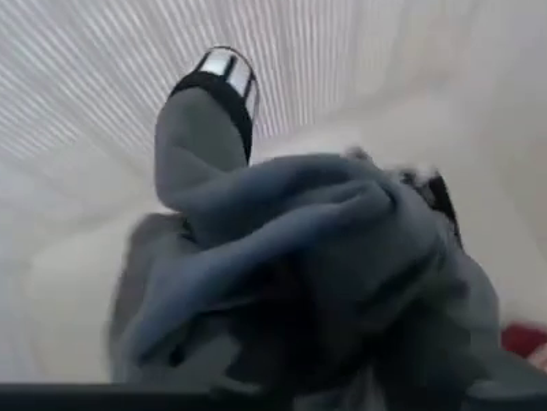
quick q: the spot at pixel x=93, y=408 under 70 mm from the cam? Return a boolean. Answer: true
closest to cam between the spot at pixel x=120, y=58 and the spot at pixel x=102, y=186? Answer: the spot at pixel x=120, y=58
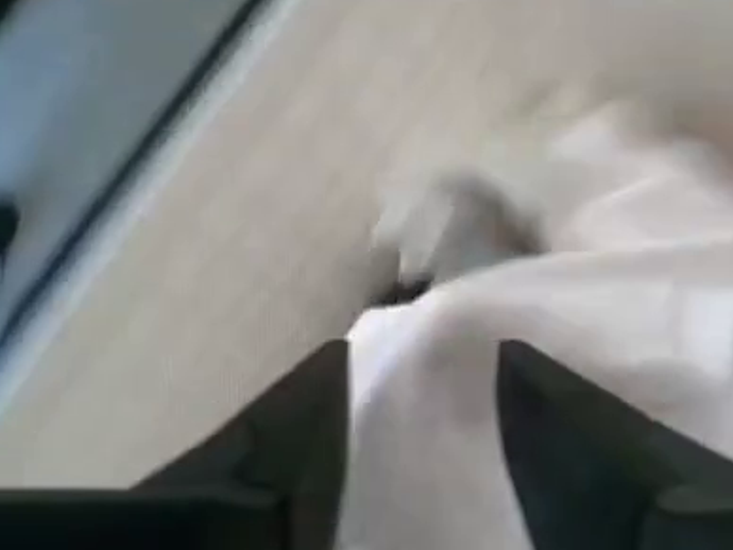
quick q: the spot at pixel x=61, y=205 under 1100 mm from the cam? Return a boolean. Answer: false
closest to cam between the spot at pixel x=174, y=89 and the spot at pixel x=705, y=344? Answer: the spot at pixel x=705, y=344
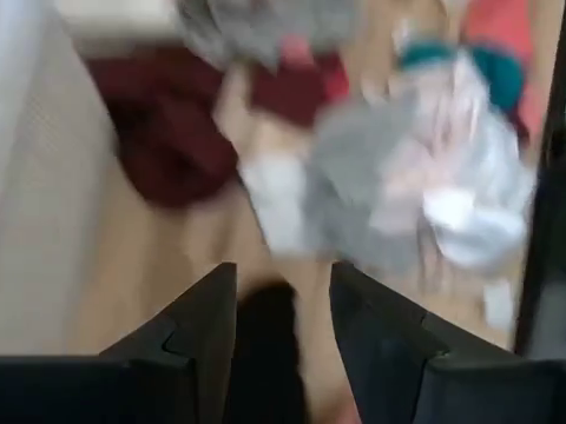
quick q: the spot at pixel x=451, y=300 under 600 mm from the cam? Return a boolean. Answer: true
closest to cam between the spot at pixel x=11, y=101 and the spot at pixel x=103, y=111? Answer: the spot at pixel x=11, y=101
